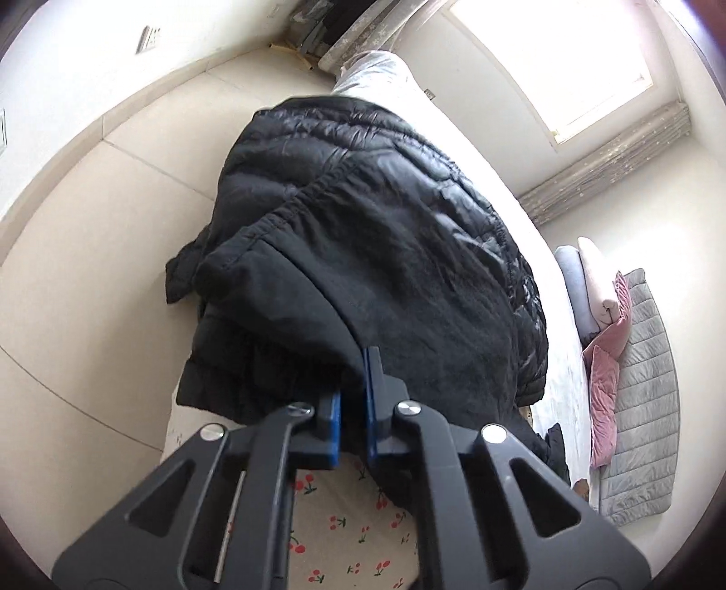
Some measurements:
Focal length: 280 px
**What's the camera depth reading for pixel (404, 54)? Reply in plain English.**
I'd say 136.2 cm.

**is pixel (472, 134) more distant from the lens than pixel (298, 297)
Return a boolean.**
true

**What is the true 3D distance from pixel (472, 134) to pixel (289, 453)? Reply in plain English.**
Close to 227.0 cm.

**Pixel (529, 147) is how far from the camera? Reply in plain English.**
I'd say 169.1 cm.

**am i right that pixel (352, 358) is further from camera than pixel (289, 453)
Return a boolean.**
true

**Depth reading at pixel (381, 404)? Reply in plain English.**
8.1 cm from the camera.

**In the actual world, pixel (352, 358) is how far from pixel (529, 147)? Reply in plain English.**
~240.4 cm

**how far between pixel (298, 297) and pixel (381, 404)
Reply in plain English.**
Roughly 5.3 cm.

